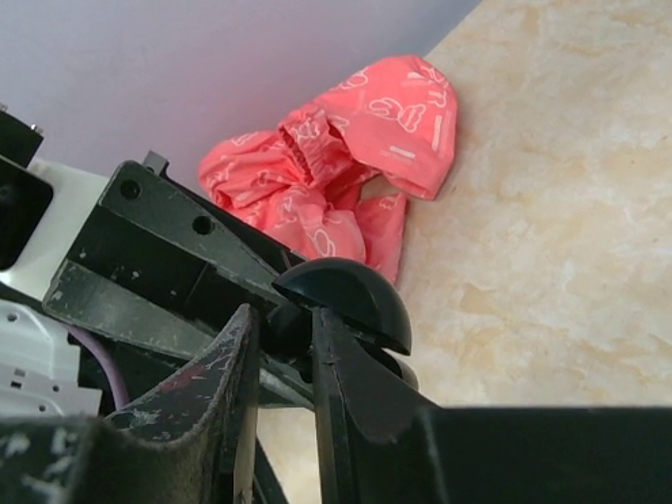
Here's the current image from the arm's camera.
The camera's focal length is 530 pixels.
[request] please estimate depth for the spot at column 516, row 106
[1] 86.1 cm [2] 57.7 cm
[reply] 2
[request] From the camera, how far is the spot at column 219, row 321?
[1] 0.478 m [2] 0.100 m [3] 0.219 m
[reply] 3
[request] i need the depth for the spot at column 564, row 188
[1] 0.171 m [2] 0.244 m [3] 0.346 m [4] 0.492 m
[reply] 4
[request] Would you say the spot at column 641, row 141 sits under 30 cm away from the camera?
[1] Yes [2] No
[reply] 2
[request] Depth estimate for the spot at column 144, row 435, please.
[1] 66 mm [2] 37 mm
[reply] 1
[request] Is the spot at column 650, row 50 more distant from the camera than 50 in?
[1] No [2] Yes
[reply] 1
